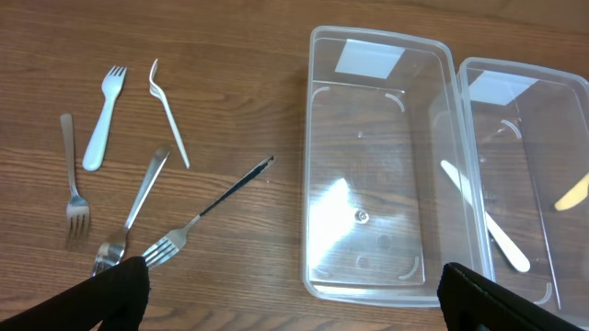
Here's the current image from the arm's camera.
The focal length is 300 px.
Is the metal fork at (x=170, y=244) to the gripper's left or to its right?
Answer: Looks like left.
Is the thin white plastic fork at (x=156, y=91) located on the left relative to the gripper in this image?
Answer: yes
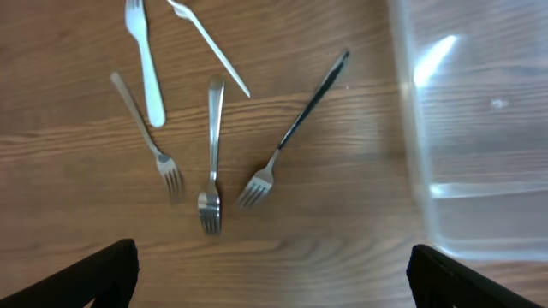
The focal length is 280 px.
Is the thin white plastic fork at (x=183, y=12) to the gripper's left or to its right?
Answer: Looks like left.
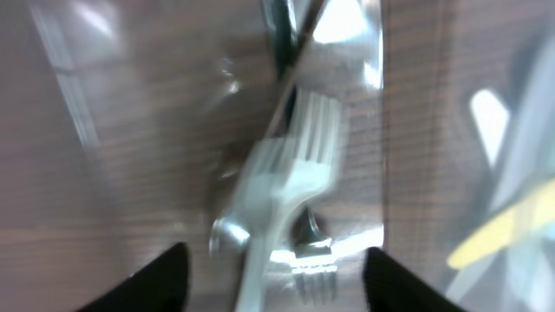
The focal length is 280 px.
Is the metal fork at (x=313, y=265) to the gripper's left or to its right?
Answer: Looks like right.
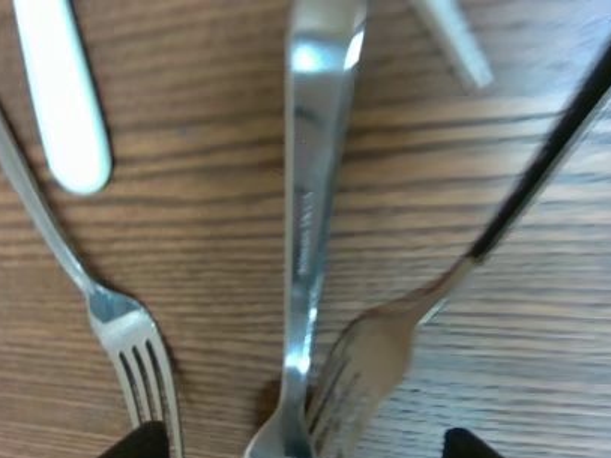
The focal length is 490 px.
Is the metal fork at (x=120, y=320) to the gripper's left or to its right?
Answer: Looks like left.
